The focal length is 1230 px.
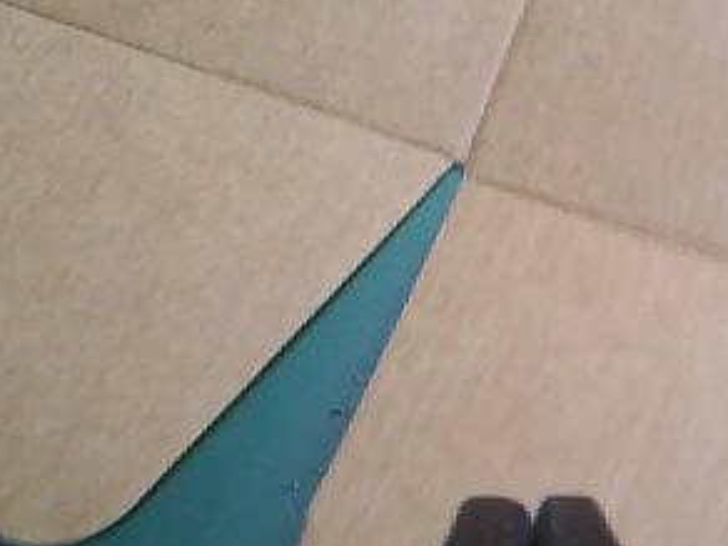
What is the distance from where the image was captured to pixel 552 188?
0.21 meters

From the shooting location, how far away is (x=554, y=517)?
0.364ft

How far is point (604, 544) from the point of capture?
0.10 m

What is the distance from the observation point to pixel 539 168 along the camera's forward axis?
213 millimetres

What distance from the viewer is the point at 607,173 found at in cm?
21.0

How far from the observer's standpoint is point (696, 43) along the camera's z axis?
215 mm

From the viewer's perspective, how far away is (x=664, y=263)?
202 millimetres
